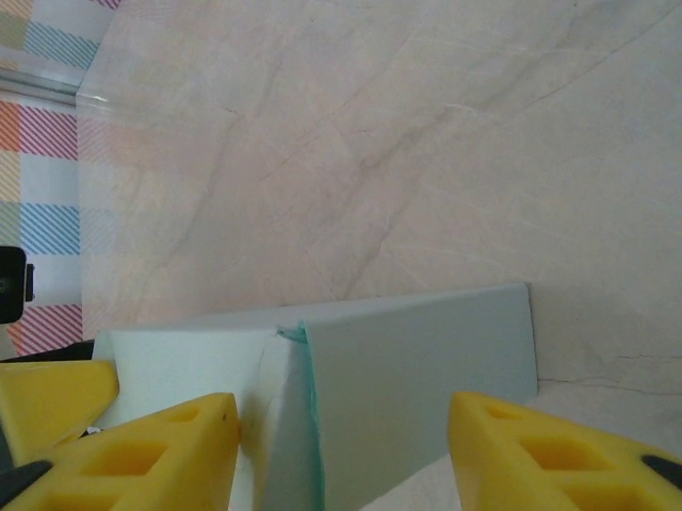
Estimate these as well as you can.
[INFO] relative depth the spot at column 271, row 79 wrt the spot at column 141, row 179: -19.1 cm
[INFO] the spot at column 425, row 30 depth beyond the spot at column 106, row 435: 11.1 cm
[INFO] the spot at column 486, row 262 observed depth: 16.2 cm
